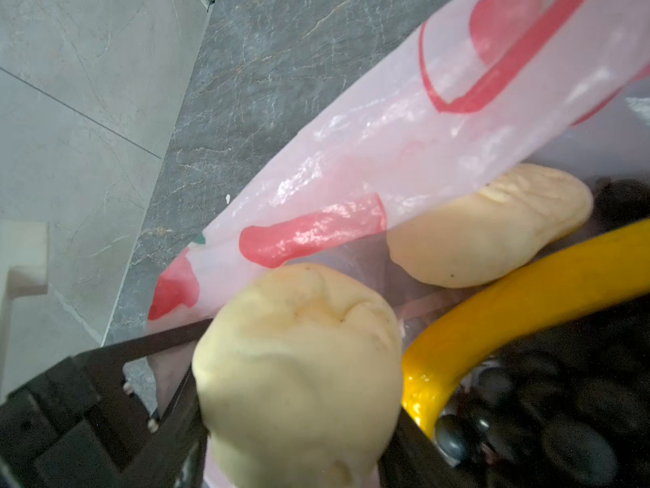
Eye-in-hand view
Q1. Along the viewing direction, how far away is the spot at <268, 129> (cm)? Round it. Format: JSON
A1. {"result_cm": 28}

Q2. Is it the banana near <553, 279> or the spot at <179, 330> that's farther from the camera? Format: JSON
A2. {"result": "spot at <179, 330>"}

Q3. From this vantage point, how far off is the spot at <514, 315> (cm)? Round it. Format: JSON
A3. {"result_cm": 13}

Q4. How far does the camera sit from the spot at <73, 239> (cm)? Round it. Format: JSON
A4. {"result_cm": 35}

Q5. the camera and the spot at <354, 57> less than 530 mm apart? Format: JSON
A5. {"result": true}

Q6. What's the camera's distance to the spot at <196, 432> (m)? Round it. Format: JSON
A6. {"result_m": 0.08}

